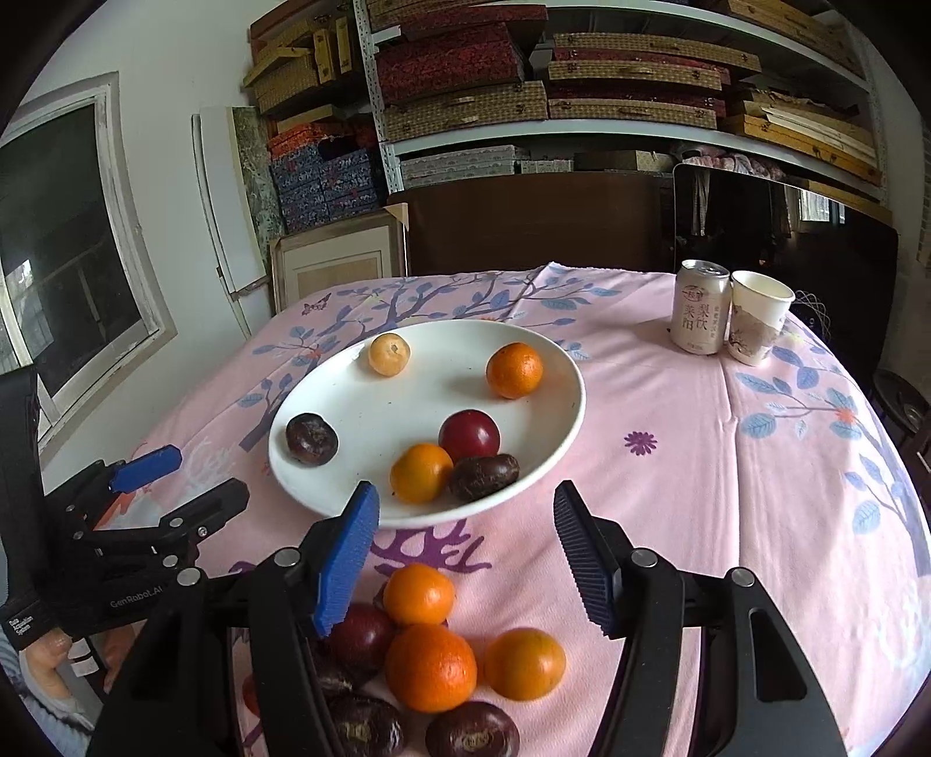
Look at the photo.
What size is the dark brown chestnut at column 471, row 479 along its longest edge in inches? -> 1.6 inches
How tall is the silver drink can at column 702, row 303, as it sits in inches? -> 3.3 inches
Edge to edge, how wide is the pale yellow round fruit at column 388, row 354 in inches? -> 1.6 inches
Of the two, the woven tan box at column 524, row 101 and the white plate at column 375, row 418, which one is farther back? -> The woven tan box
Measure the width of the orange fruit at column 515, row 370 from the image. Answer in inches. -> 1.8 inches
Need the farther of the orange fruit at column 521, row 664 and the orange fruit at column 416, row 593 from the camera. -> The orange fruit at column 416, row 593
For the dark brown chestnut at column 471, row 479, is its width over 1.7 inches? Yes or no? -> No
